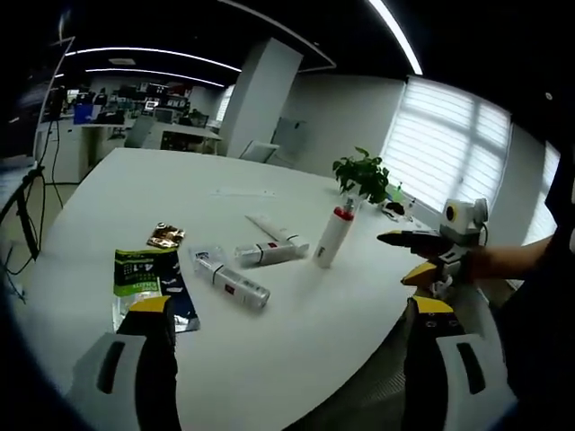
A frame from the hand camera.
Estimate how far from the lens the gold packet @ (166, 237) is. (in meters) 0.30 meters
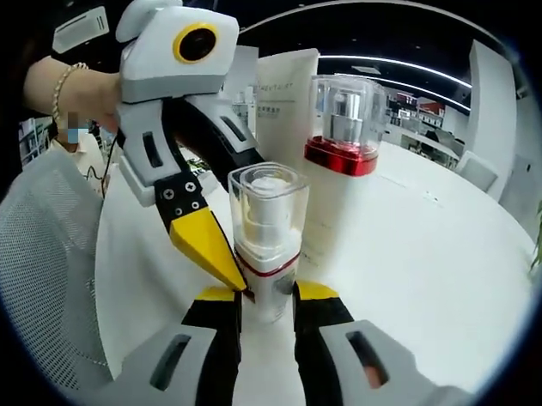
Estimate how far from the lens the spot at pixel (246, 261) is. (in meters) 0.08 meters
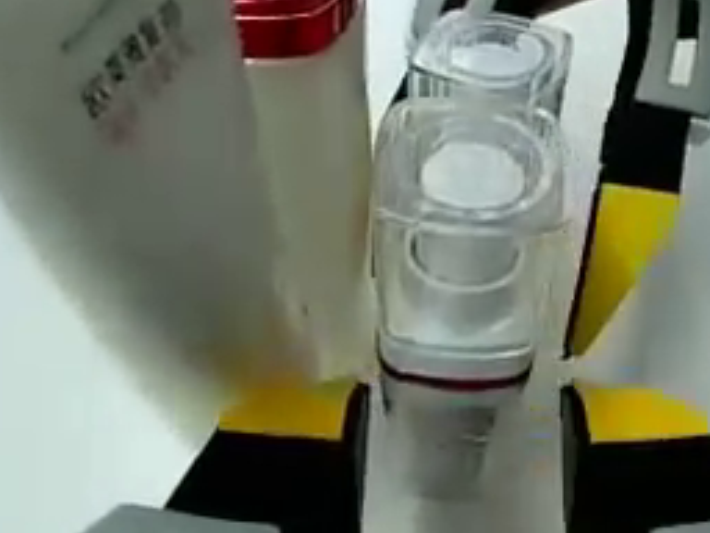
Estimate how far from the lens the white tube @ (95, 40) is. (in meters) 0.06 meters
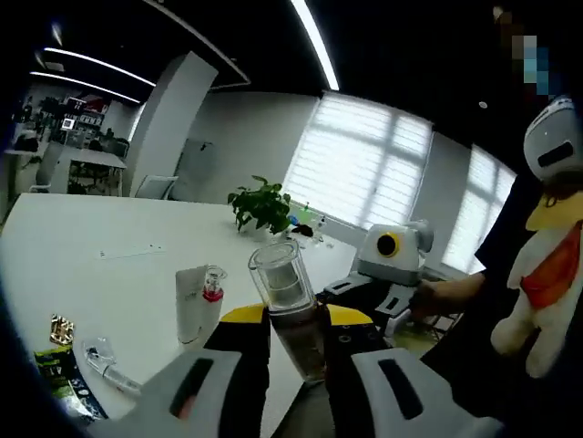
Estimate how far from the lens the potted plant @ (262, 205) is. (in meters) 1.02 meters
